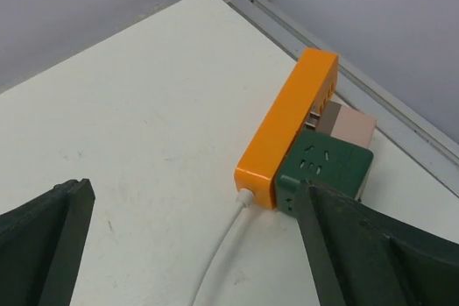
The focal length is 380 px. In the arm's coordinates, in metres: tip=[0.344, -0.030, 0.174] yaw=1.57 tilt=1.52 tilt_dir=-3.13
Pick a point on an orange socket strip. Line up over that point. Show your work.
Orange socket strip: pixel (287, 128)
Where the gripper would land: (246, 303)
Offset right in the picture ~ 0.050 m
Offset up in the picture ~ 0.121 m
Picture right, in the arm's axes = (cos(yaw), sin(yaw)) = (cos(1.57), sin(1.57)) = (0.001, 1.000)
Picture up, in the arm's axes = (-sin(yaw), cos(yaw)) = (-1.000, 0.001)
Move = offset right * picture right + offset up * picture up = 0.050 * (0.001, 1.000) + 0.121 * (-1.000, 0.001) = (-0.121, 0.050) m
New position = tip + move = (0.344, -0.030) + (-0.121, 0.050) = (0.223, 0.020) m
Length of the move = sqrt((-0.121)**2 + 0.050**2) = 0.131 m
Lined up before moving (within 0.02 m)? 0.131 >= 0.02, so no
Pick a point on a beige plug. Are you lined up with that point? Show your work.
Beige plug: pixel (349, 125)
Where the gripper would land: (246, 303)
Offset right in the picture ~ 0.098 m
Offset up in the picture ~ 0.120 m
Picture right, in the arm's axes = (cos(yaw), sin(yaw)) = (cos(1.57), sin(1.57)) = (0.001, 1.000)
Picture up, in the arm's axes = (-sin(yaw), cos(yaw)) = (-1.000, 0.001)
Move = offset right * picture right + offset up * picture up = 0.098 * (0.001, 1.000) + 0.120 * (-1.000, 0.001) = (-0.120, 0.098) m
New position = tip + move = (0.344, -0.030) + (-0.120, 0.098) = (0.224, 0.068) m
Length of the move = sqrt((-0.120)**2 + 0.098**2) = 0.155 m
Lined up (within 0.02 m)? 0.155 >= 0.02, so no
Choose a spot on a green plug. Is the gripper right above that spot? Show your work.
Green plug: pixel (324, 166)
Where the gripper would land: (246, 303)
Offset right in the picture ~ 0.070 m
Offset up in the picture ~ 0.078 m
Picture right, in the arm's axes = (cos(yaw), sin(yaw)) = (cos(1.57), sin(1.57)) = (0.001, 1.000)
Picture up, in the arm's axes = (-sin(yaw), cos(yaw)) = (-1.000, 0.001)
Move = offset right * picture right + offset up * picture up = 0.070 * (0.001, 1.000) + 0.078 * (-1.000, 0.001) = (-0.078, 0.070) m
New position = tip + move = (0.344, -0.030) + (-0.078, 0.070) = (0.266, 0.040) m
Length of the move = sqrt((-0.078)**2 + 0.070**2) = 0.105 m
Lined up (within 0.02 m)? 0.105 >= 0.02, so no
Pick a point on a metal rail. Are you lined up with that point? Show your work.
Metal rail: pixel (445, 160)
Where the gripper would land: (246, 303)
Offset right in the picture ~ 0.181 m
Offset up in the picture ~ 0.107 m
Picture right, in the arm's axes = (cos(yaw), sin(yaw)) = (cos(1.57), sin(1.57)) = (0.001, 1.000)
Picture up, in the arm's axes = (-sin(yaw), cos(yaw)) = (-1.000, 0.001)
Move = offset right * picture right + offset up * picture up = 0.181 * (0.001, 1.000) + 0.107 * (-1.000, 0.001) = (-0.107, 0.181) m
New position = tip + move = (0.344, -0.030) + (-0.107, 0.181) = (0.237, 0.151) m
Length of the move = sqrt((-0.107)**2 + 0.181**2) = 0.210 m
Lined up (within 0.02 m)? 0.210 >= 0.02, so no
